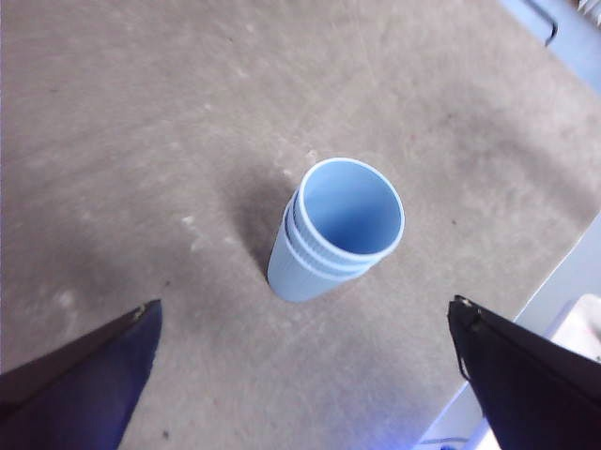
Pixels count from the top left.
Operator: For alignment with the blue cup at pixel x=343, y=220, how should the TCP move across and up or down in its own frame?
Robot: right: 31 mm, down: 60 mm
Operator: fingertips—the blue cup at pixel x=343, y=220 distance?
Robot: roughly 267 mm
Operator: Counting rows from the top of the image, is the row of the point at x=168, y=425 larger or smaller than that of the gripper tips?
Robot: larger
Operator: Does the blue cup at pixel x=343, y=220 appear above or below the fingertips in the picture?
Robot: above
